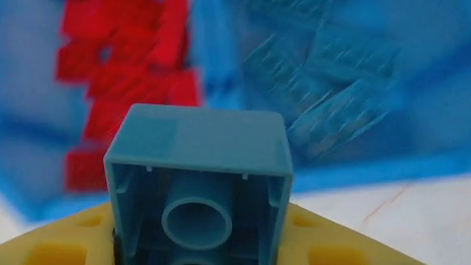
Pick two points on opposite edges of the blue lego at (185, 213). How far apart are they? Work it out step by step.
Actual span ≈ 2.9 cm
Edges: (114, 213), (284, 213)
Apparent span = 284 − 114 = 170 px
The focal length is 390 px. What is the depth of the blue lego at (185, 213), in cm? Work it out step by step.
Distance = focal length × actual span / apparent span = 390 × 2.9 / 170 = 6.7 cm
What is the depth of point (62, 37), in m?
0.342
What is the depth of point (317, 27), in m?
0.328
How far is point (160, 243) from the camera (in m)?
0.077
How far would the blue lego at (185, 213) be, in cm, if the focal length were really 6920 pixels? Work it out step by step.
Distance = focal length × actual span / apparent span = 6920 × 2.9 / 170 = 118.0 cm
